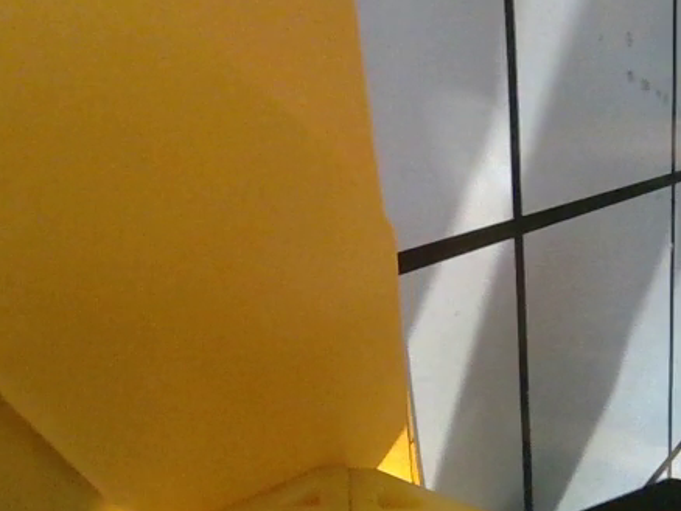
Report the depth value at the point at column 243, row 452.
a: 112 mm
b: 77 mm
b

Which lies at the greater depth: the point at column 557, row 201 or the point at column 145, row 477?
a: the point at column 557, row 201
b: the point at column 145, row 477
a

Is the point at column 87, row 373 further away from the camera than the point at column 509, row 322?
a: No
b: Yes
a

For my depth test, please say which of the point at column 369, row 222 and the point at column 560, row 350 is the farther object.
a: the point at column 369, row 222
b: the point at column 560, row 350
b

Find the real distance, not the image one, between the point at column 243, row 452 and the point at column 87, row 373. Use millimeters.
24 mm

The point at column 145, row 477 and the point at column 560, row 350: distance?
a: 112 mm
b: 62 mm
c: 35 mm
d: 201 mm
a

